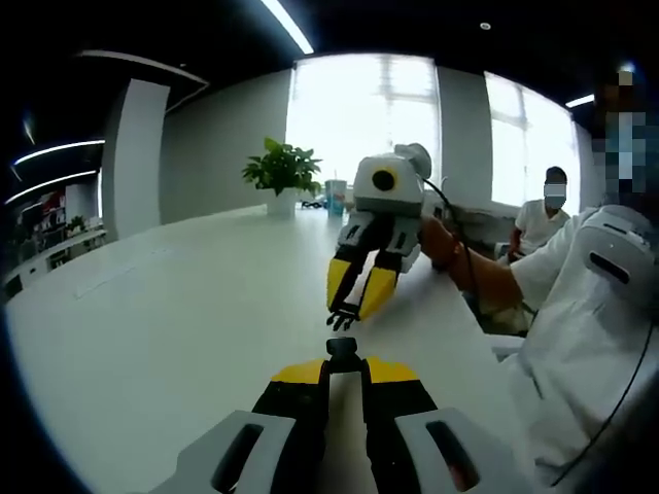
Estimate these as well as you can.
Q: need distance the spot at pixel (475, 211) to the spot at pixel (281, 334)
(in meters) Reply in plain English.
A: A string stretched from the spot at pixel (475, 211) to the spot at pixel (281, 334) would measure 2.39 meters.
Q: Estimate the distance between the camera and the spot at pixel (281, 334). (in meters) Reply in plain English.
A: The spot at pixel (281, 334) has a depth from the camera of 0.17 meters.
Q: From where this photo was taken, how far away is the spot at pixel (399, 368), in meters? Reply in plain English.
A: Judging by eye, the spot at pixel (399, 368) is 0.09 meters from the camera.
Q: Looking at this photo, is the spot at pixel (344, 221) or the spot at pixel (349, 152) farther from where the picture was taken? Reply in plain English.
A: Out of the spot at pixel (344, 221) and the spot at pixel (349, 152), the one further from the camera is the spot at pixel (349, 152).
